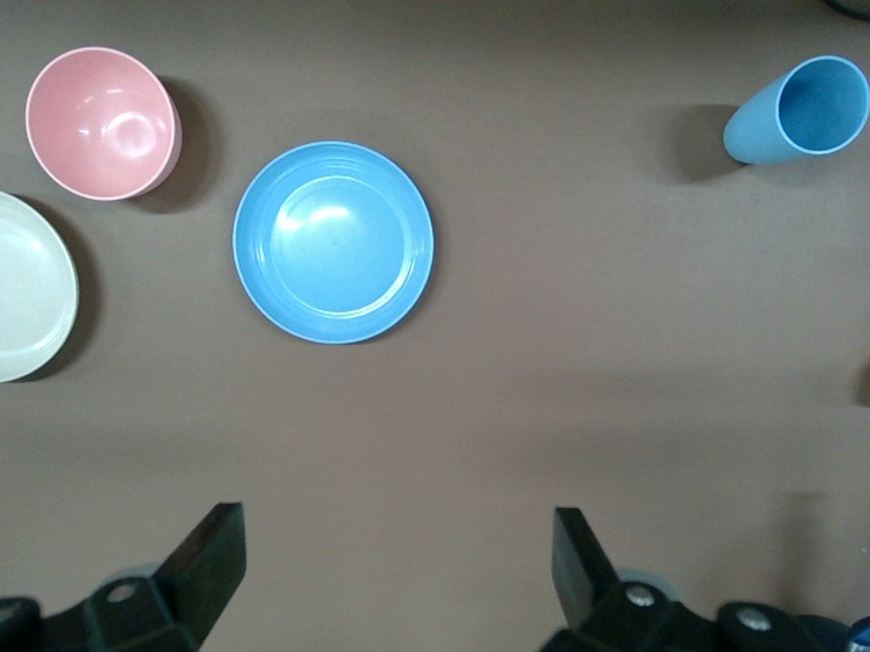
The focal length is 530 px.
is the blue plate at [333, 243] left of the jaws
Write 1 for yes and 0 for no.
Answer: 1
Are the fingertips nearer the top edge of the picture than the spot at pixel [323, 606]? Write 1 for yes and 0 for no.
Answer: 1.
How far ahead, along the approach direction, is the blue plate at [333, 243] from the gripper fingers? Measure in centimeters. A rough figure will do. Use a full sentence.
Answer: The fingertips would draw even with the blue plate at [333, 243] after a forward move of 39 cm.
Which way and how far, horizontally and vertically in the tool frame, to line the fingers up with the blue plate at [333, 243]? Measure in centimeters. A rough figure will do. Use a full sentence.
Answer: The alignment correction needed for the blue plate at [333, 243] in the gripper's own frame is 9 cm to the left and 10 cm up.
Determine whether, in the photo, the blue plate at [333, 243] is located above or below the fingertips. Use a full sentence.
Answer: In the photo, the blue plate at [333, 243] is above the fingertips.
